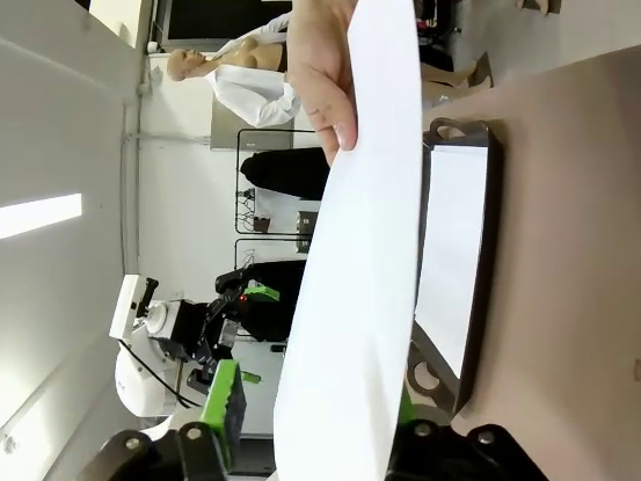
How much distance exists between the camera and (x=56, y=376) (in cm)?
251.6

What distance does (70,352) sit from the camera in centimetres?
280.3

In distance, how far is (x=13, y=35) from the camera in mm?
1675

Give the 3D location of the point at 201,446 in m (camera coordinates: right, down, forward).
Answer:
(-0.031, 0.054, 0.097)

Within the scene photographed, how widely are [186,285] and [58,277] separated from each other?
1.807m

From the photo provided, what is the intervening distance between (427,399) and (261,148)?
153.26 inches

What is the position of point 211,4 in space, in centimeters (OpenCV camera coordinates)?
(-118.3, -264.1, 403.5)

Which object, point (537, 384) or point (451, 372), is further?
point (451, 372)

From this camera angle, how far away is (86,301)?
314.2cm

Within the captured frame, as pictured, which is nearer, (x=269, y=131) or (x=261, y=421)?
(x=269, y=131)

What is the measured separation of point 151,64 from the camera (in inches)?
158.92

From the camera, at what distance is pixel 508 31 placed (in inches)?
70.61

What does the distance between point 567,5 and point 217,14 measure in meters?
3.805

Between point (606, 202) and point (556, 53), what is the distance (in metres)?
1.562

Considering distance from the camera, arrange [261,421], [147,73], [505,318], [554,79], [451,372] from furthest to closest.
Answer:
[261,421] → [147,73] → [451,372] → [505,318] → [554,79]

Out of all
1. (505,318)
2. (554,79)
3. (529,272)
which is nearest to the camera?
(554,79)

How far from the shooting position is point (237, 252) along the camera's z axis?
4390 millimetres

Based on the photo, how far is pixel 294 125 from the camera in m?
4.179

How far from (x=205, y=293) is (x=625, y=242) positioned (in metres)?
4.458

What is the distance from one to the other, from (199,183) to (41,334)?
2.359 meters

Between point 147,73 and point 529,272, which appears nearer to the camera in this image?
point 529,272

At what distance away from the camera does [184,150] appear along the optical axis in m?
4.215

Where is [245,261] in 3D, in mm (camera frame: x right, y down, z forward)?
(-801, 221, 4407)
